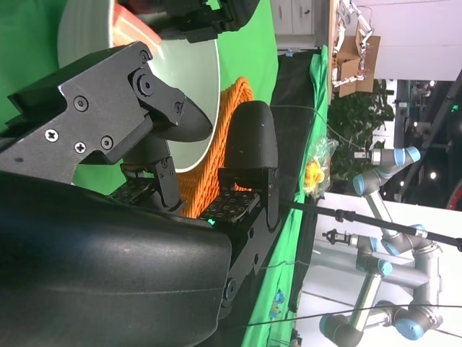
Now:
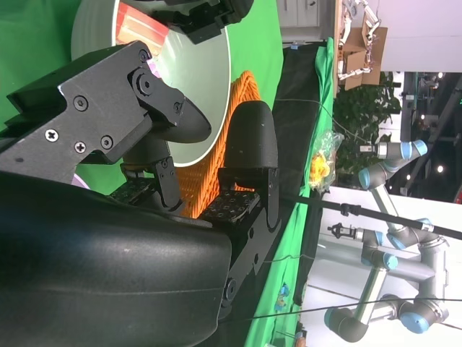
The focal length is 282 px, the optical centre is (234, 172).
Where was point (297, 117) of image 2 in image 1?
[291, 123]
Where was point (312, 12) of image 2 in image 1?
[306, 20]
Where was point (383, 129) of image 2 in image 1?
[377, 135]
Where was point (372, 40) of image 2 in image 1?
[366, 48]
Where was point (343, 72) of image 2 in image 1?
[338, 79]
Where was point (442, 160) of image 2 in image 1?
[435, 166]
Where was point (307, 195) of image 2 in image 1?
[301, 201]
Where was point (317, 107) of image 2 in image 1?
[311, 113]
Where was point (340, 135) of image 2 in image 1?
[334, 141]
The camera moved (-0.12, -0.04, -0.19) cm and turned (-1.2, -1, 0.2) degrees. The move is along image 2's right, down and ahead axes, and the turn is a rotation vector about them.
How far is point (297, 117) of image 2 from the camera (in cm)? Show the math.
Same point in image 1: (291, 123)
Lens distortion: small
Without the rotation = (291, 123) rotated by (1.2, 1, -0.2) degrees = (296, 116)
Parallax in x = 296 - 297 = -1 px, too small to triangulate
Estimated depth ~ 111.2 cm
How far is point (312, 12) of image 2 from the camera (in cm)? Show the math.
Same point in image 1: (306, 20)
Lens distortion: small
Without the rotation = (306, 20) rotated by (1.2, 1, -0.2) degrees = (312, 11)
Parallax in y = 11 - 12 = -1 px, too small to triangulate
Estimated depth ~ 191.8 cm
